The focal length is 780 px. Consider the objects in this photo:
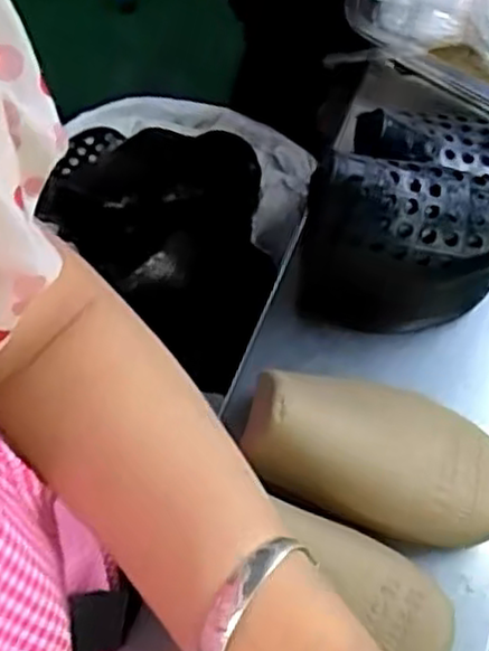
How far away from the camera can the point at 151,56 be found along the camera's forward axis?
1634 mm

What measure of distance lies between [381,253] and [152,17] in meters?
1.232

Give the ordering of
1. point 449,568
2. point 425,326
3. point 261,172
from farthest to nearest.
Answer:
1. point 261,172
2. point 425,326
3. point 449,568

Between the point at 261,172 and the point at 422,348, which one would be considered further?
the point at 261,172

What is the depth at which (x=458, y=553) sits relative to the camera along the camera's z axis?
54.5 cm

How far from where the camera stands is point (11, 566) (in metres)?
0.263

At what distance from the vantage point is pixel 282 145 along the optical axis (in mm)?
985

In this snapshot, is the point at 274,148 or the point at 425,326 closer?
the point at 425,326

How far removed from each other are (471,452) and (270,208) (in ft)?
1.755

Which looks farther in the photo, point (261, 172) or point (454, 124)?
point (261, 172)

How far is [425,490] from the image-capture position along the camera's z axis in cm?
49.3

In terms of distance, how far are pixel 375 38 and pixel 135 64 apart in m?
1.080

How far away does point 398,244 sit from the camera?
523 mm

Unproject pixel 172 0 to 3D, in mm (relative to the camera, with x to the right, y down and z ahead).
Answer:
(-135, -638, 1547)

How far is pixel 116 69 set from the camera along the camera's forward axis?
1676 mm

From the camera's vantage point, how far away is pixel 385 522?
50.7 cm

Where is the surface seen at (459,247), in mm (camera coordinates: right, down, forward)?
(147, -53, 516)

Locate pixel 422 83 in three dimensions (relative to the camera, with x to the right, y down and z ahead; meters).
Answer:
(0.168, -0.227, 0.712)

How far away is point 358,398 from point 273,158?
54.9 cm

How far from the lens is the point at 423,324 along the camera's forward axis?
1.986 feet

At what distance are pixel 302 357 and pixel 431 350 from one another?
10.2 cm

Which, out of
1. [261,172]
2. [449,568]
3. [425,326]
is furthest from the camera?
[261,172]

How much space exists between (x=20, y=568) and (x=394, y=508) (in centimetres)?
29.0
